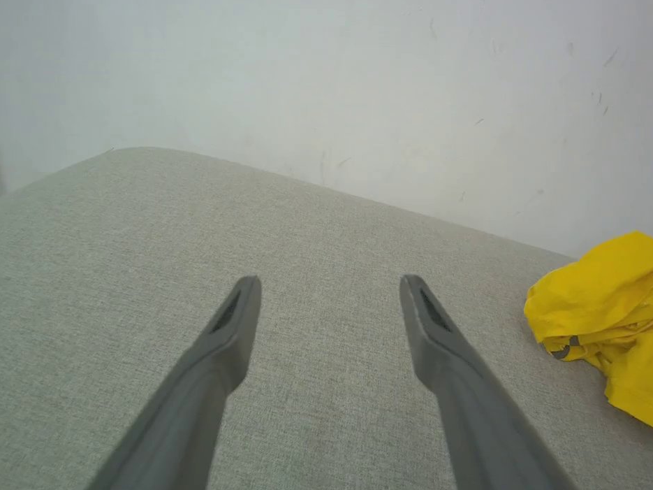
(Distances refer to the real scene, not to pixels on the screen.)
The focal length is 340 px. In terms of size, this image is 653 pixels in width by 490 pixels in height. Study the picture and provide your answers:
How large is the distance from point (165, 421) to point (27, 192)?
1.373ft

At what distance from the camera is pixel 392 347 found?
243 mm

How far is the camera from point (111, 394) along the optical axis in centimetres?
19.3

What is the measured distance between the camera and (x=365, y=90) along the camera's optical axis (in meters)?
0.553

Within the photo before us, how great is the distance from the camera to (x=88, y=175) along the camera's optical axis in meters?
0.403

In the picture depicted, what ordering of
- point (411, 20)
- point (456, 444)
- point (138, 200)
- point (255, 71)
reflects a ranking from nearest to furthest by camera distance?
point (456, 444) → point (138, 200) → point (411, 20) → point (255, 71)

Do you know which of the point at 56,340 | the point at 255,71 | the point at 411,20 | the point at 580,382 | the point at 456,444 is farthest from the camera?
the point at 255,71

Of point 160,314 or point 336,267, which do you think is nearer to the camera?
point 160,314

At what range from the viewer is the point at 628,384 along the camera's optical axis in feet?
0.695

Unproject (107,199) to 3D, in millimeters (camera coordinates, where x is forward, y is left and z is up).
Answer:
(351, 219, 45)

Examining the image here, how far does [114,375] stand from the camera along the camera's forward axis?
20.1 centimetres

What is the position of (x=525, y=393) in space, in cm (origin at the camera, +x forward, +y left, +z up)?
(23.2, -13.6, -10.2)

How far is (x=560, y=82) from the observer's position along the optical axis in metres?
0.491

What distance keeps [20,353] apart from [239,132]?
19.87 inches

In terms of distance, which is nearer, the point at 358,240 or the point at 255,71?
the point at 358,240

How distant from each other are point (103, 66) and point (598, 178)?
88.5 cm

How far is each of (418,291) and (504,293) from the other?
0.898 feet

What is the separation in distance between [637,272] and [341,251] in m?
0.226

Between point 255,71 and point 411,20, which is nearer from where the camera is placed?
point 411,20

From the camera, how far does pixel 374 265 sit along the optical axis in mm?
321

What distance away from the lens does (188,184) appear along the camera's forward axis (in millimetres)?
408

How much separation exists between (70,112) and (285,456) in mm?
779

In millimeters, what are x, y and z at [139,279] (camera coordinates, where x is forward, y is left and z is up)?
(260, 138, -25)
